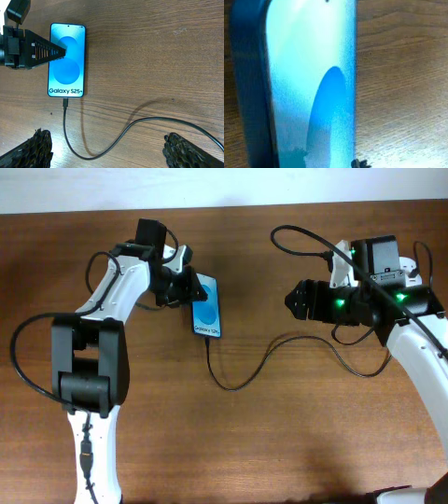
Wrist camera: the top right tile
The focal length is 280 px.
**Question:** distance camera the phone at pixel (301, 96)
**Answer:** Approximately 0.083 metres.

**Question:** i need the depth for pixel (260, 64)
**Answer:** Around 0.068 metres.

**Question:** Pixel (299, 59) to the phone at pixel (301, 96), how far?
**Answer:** They're about 0.012 metres apart.

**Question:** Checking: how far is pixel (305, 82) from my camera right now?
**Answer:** That's 0.084 metres.

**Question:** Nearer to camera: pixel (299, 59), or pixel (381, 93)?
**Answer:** Pixel (299, 59) sits closer.

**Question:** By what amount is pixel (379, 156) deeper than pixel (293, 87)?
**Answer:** About 0.091 metres further away.

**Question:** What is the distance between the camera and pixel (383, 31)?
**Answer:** Around 0.143 metres.

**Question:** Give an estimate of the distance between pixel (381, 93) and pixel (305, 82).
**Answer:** Around 0.078 metres.

